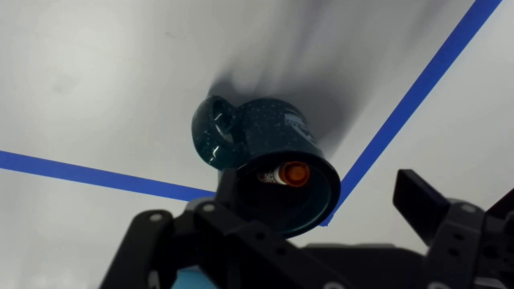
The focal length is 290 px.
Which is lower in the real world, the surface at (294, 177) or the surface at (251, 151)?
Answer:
The surface at (251, 151).
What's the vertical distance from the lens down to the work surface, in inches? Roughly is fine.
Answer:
10 in.
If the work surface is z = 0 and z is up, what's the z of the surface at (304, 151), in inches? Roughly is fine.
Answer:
4 in.
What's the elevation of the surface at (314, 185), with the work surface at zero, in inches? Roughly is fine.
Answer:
3 in.
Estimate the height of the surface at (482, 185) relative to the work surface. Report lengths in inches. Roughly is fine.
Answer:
0 in.
